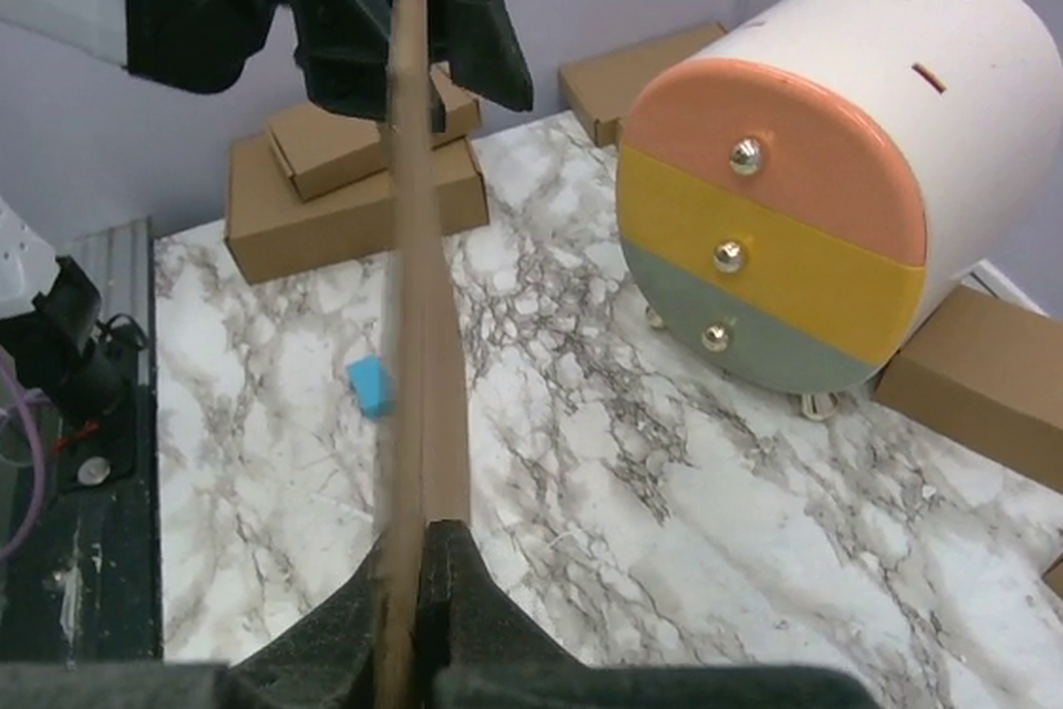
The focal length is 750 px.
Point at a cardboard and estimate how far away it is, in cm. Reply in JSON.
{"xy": [972, 374], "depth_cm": 51.1}
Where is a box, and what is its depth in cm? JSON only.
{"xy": [601, 86], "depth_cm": 84.4}
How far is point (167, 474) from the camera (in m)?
0.648
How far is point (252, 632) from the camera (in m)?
0.544
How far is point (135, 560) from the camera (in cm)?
60.0
